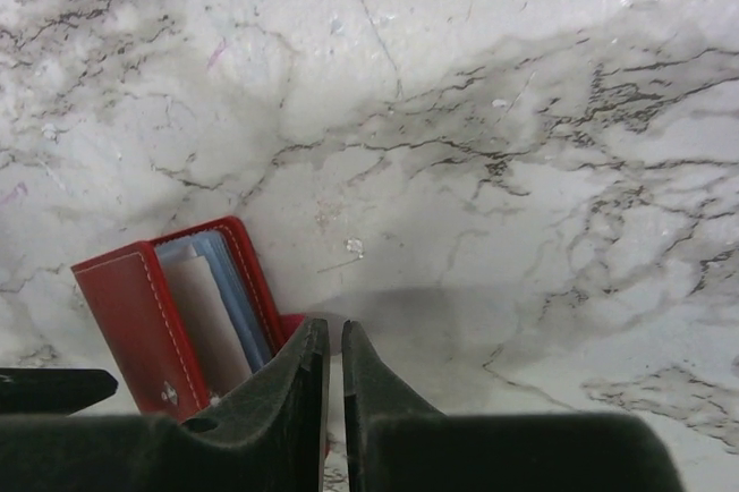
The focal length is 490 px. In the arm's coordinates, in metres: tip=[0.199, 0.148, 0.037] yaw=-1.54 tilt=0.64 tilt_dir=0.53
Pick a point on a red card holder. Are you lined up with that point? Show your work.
Red card holder: at (120, 277)
Spot straight below the gripper: (361, 300)
Gap right in the picture: about -0.072 m
Gap up in the picture: about 0.012 m
Picture right, in the arm's axes = (cos(yaw), sin(yaw)) = (cos(-1.54), sin(-1.54)) = (0.031, -1.000)
Picture up, in the arm's axes = (-sin(yaw), cos(yaw)) = (1.000, 0.031)
Move = gap right * picture right + gap up * picture up = -0.072 * (0.031, -1.000) + 0.012 * (1.000, 0.031) = (0.010, 0.072) m
Target = tip + move = (0.199, 0.148) + (0.010, 0.072) = (0.209, 0.220) m
Length of the move = sqrt(0.010^2 + 0.072^2) = 0.073 m
Lined up (within 0.02 m)? 0.073 >= 0.02, so no
